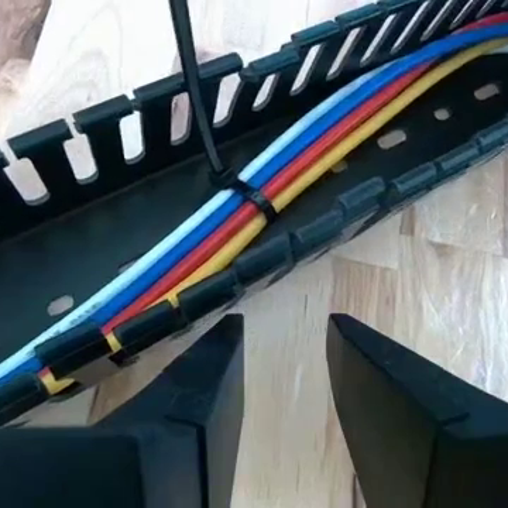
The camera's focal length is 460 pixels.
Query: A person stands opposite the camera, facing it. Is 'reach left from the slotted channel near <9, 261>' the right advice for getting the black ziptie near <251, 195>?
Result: yes
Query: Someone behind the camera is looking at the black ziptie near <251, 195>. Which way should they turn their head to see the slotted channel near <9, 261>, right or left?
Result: left
